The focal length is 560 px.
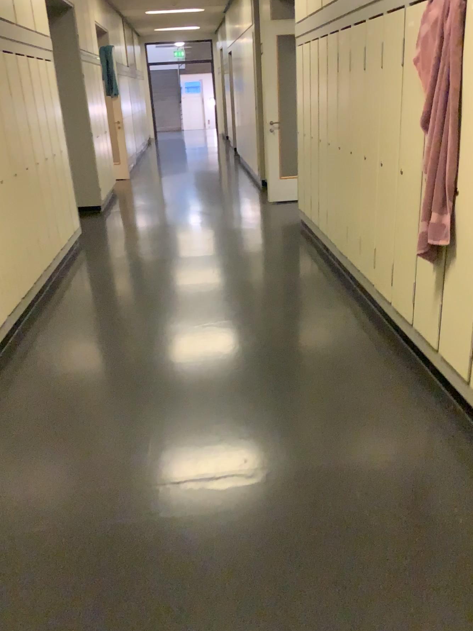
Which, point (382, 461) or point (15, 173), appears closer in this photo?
point (382, 461)

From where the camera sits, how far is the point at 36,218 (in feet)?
13.8

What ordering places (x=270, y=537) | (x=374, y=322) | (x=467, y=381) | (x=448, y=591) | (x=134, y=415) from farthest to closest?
(x=374, y=322) > (x=134, y=415) > (x=467, y=381) > (x=270, y=537) > (x=448, y=591)

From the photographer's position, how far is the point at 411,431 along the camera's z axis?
2.47 meters

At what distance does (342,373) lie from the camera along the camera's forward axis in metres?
3.00

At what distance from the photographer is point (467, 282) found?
2.31 metres

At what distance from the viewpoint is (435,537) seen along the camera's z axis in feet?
6.23

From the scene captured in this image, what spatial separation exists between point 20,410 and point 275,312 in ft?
5.69

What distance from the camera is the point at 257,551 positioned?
1.89m

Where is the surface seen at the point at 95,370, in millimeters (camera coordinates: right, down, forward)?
(-797, 310, 3193)

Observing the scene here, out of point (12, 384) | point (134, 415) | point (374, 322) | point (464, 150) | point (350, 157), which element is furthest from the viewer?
point (350, 157)

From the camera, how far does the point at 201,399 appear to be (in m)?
2.82

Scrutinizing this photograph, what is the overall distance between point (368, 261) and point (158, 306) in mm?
1493

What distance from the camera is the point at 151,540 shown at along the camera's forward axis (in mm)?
1965

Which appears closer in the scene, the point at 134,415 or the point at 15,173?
the point at 134,415

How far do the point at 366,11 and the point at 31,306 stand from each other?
298 cm

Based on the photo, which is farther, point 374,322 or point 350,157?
point 350,157

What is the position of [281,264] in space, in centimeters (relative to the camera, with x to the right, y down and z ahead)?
(38, -43, 475)

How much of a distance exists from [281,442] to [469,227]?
119 centimetres

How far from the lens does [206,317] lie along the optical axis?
12.5 feet

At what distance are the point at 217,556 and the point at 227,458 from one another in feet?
1.73

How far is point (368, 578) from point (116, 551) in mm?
832

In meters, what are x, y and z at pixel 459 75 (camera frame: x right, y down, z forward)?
(0.89, -0.95, 2.20)
